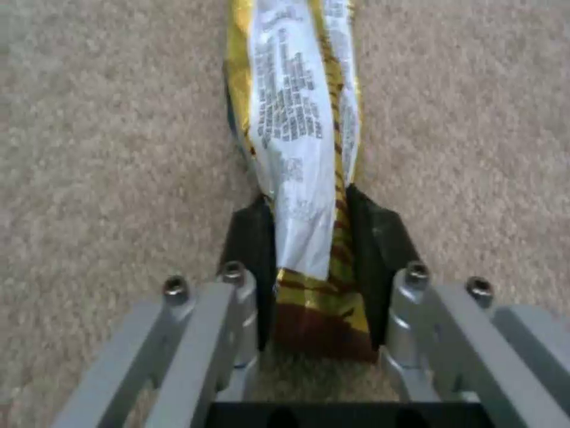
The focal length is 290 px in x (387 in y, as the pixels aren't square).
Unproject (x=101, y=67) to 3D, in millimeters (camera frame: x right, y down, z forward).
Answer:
(-88, -53, 137)

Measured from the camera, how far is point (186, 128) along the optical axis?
133 mm

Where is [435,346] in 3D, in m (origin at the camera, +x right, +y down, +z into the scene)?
(0.037, 0.025, 0.072)

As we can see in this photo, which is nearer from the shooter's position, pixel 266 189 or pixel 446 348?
pixel 446 348

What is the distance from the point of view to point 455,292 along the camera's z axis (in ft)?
0.23

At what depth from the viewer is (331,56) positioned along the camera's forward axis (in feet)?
0.41

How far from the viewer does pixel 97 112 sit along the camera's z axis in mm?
130

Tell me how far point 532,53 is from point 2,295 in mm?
285

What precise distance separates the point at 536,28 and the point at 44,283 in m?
0.29

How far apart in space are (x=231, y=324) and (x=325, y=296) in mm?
40

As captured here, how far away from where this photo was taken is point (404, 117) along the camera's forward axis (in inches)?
5.96

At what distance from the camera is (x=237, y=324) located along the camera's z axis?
0.250ft

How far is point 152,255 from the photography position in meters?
0.11

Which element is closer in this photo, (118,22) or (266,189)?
(266,189)

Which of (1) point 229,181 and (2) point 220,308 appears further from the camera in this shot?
(1) point 229,181

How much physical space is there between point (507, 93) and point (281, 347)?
16.9 cm

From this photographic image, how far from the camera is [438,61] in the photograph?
0.17m
